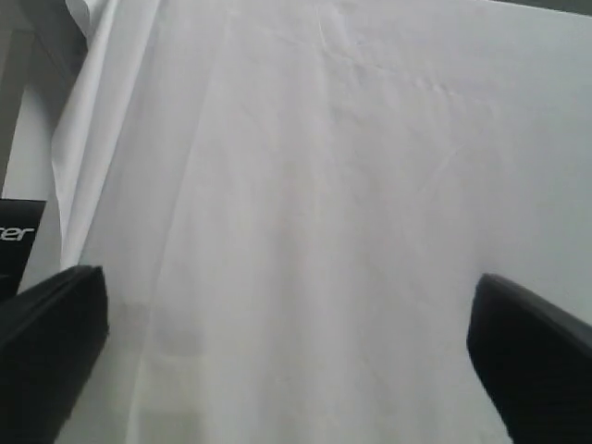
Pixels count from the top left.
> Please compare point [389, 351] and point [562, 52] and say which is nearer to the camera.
Point [389, 351].
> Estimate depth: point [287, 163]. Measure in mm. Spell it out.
Seven hundred sixty-three millimetres.
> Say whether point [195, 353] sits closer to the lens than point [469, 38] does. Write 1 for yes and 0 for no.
1
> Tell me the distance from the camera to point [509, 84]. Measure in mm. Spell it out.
Nine hundred twelve millimetres.
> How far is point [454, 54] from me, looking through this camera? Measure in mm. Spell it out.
Nine hundred fourteen millimetres.
